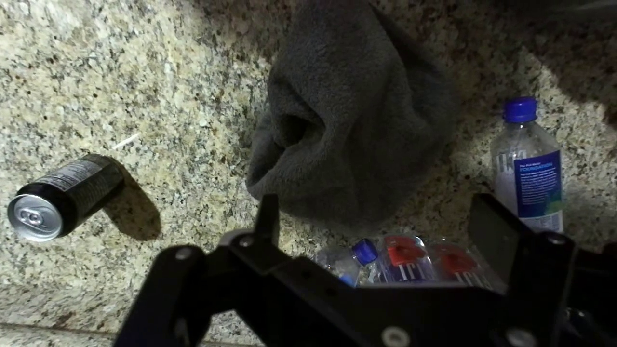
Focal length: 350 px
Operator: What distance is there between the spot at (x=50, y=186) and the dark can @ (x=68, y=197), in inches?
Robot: 0.8 in
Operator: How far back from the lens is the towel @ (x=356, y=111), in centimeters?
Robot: 32.5 cm
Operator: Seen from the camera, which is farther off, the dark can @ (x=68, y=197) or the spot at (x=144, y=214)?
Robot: the spot at (x=144, y=214)
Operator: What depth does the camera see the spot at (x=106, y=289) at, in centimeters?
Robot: 54.0 cm
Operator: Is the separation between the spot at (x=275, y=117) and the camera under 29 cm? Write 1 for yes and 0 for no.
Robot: 0
